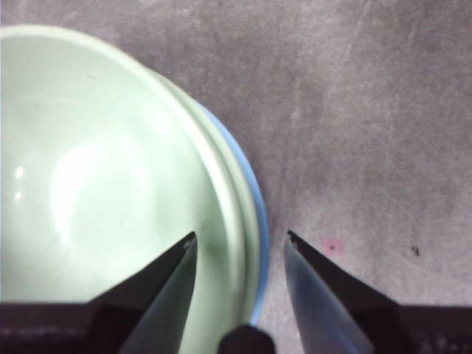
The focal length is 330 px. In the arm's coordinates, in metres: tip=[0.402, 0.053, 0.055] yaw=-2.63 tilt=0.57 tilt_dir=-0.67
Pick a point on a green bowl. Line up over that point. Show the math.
Green bowl: pixel (113, 169)
Going straight down, the gripper lands at: (241, 240)
Offset right in the picture ≈ -0.064 m
Offset up in the picture ≈ 0.031 m
Picture right, in the arm's axes = (cos(yaw), sin(yaw)) = (cos(-2.63), sin(-2.63)) = (-0.872, -0.490)
Picture up, in the arm's axes = (-sin(yaw), cos(yaw)) = (0.490, -0.872)
Move = offset right * picture right + offset up * picture up = -0.064 * (-0.872, -0.490) + 0.031 * (0.490, -0.872) = (0.071, 0.004) m
New position = tip + move = (0.402, 0.053) + (0.071, 0.004) = (0.473, 0.057) m
Distance to move = sqrt(0.071^2 + 0.004^2) = 0.071 m
Lined up before moving (within 0.02 m)? 0.071 >= 0.02, so no
